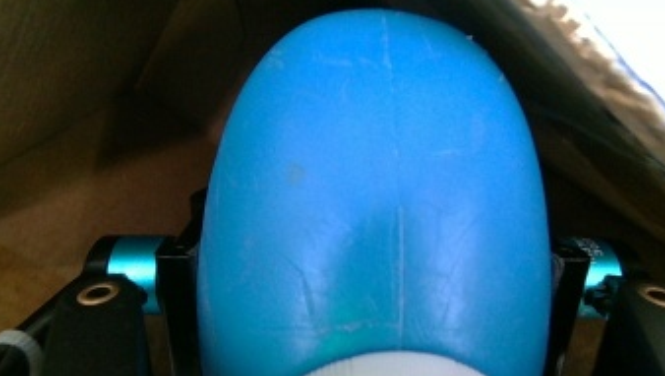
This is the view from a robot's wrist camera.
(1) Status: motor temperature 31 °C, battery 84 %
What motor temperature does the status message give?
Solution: The motor temperature is 31 °C.
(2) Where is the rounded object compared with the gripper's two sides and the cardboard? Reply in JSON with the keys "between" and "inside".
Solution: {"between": "the two sides of the gripper", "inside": "what looks like a cardboard box"}
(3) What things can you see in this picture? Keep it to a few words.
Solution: Blue rounded object, black gripper parts, cardboard box
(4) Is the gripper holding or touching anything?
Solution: Yes, the gripper's two sides appear to be against a smooth, rounded blue object.
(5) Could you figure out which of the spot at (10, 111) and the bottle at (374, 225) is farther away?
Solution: That's the spot at (10, 111).
